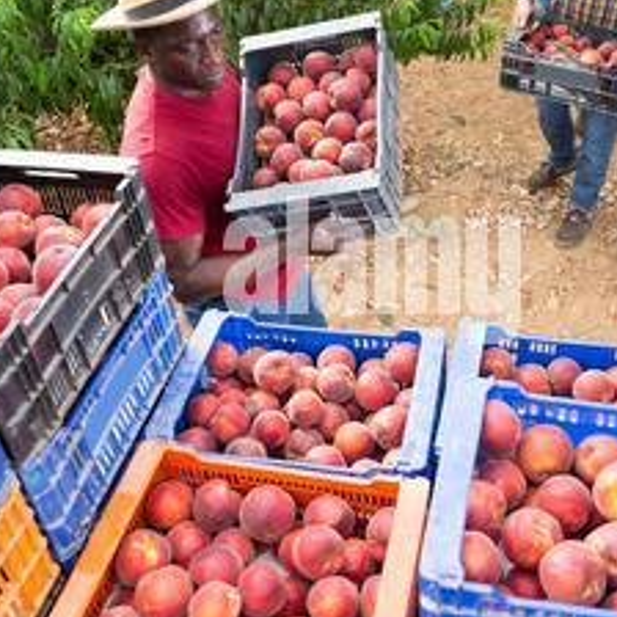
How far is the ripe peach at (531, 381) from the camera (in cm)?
240.4
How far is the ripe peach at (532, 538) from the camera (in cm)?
180.5
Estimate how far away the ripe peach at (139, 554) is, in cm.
197.4
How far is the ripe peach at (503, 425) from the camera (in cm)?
199.0
